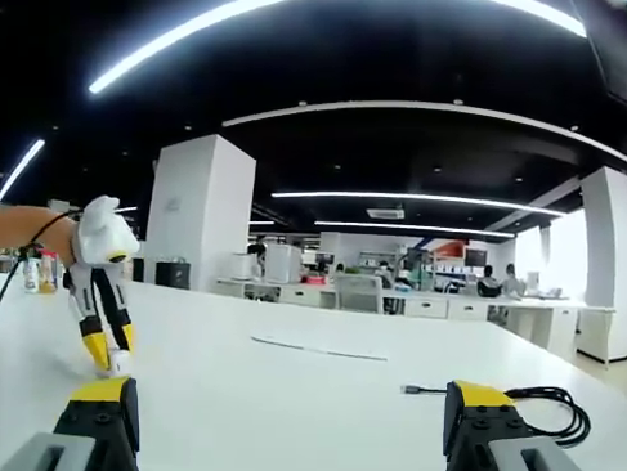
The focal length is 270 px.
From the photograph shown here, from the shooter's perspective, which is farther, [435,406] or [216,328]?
[216,328]

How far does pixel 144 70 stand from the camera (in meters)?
2.003

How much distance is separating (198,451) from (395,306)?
239.4 cm

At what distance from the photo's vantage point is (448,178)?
419.0 centimetres

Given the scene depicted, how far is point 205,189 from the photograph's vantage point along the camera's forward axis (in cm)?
311.4

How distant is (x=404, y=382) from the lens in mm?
359

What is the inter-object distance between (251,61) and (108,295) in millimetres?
2580

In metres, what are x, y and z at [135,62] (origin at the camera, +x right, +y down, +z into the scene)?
(-1.451, -1.567, 1.612)

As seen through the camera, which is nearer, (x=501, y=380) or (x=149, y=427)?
(x=149, y=427)

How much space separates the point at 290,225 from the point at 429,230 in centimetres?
296.1

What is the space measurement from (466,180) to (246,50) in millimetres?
3891

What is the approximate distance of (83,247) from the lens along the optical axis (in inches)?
8.89

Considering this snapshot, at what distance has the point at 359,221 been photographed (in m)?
5.498

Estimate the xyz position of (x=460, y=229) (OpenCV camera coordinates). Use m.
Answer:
(3.217, -0.207, 5.366)

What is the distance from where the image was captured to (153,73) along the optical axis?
209.2 centimetres

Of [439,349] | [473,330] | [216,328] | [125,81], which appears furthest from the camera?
[125,81]

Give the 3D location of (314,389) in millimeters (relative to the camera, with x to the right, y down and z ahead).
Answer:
(5, 207, 328)

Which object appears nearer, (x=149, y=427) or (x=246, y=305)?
(x=149, y=427)

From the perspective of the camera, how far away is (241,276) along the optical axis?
293.5 cm

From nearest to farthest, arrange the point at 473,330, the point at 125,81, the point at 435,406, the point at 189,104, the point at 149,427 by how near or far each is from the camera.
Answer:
the point at 149,427
the point at 435,406
the point at 473,330
the point at 125,81
the point at 189,104

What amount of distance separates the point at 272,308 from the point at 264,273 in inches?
74.72

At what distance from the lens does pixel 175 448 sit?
154mm

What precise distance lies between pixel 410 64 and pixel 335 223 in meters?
3.681
